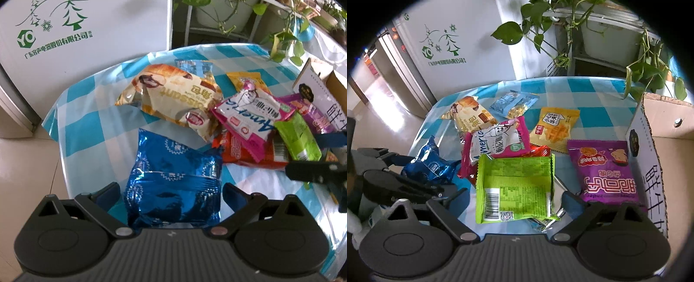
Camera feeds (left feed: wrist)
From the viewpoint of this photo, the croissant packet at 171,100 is 16.1 centimetres away.
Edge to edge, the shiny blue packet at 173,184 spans 7.0 centimetres.
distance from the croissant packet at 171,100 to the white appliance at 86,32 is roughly 25.5 centimetres
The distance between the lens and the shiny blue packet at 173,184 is 10.9 centimetres.
